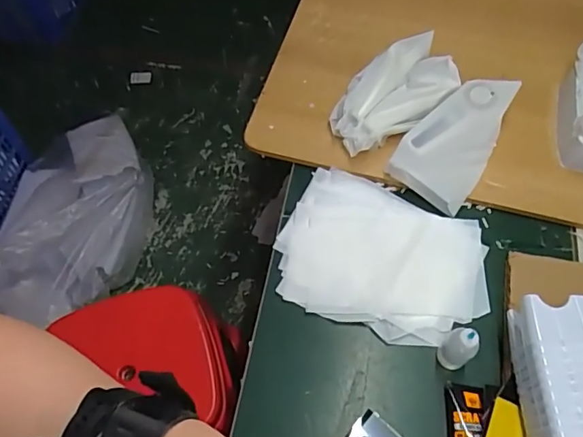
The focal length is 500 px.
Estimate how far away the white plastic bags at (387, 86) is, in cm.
74.1
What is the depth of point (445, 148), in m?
0.698
